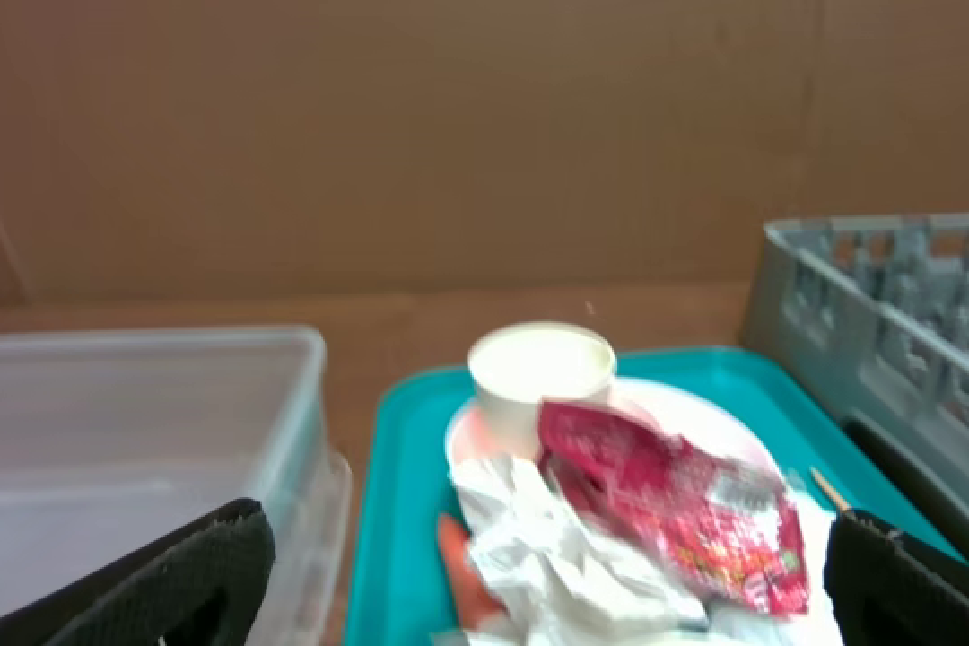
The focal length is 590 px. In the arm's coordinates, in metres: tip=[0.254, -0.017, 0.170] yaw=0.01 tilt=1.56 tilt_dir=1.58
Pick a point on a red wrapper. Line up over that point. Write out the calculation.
Red wrapper: at (698, 505)
Spot straight below the gripper: below the picture
Offset right in the picture ≈ 0.069 m
Offset up in the picture ≈ 0.129 m
Picture right, in the arm's axes = (cos(yaw), sin(yaw)) = (cos(0.01), sin(0.01)) = (1.000, 0.010)
Picture up, in the arm's axes = (-sin(yaw), cos(yaw)) = (-0.010, 1.000)
Move = offset right · picture right + offset up · picture up = 0.069 · (1.000, 0.010) + 0.129 · (-0.010, 1.000) = (0.068, 0.130) m
Target = tip + move = (0.254, -0.017) + (0.068, 0.130) = (0.322, 0.113) m
Length of the move = √(0.068² + 0.130²) = 0.147 m
Lined up before the move (within 0.02 m)? 0.147 ≥ 0.02, so no
